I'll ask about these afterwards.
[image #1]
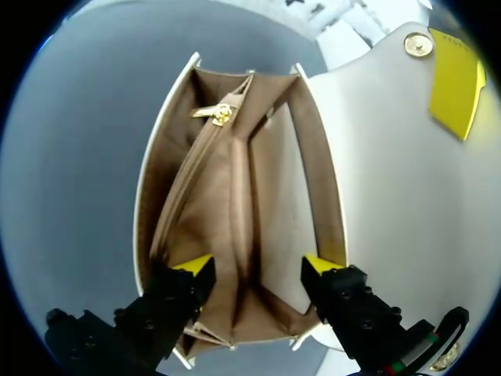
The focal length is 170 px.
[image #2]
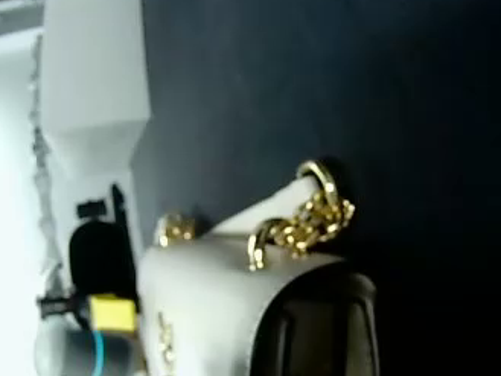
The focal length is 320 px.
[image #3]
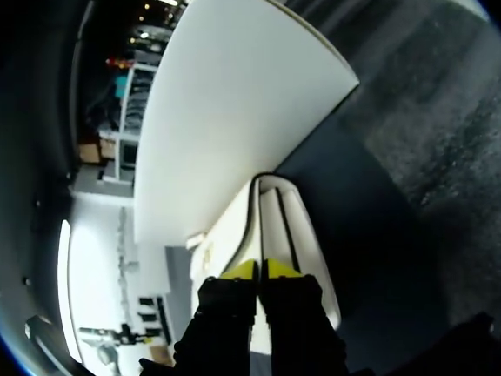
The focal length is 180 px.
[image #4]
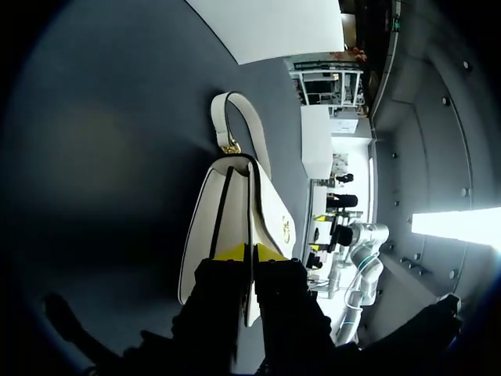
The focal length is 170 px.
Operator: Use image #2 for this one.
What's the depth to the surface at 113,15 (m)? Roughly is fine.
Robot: 0.40 meters.
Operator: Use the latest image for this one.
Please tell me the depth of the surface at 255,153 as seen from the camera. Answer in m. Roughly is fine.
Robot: 0.26 meters.
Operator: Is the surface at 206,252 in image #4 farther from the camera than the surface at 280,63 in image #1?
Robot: No.
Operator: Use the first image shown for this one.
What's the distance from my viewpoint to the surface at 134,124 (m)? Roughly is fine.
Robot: 0.15 meters.
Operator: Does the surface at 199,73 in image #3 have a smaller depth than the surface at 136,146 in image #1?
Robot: Yes.
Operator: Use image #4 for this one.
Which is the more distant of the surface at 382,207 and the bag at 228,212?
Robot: The surface at 382,207.
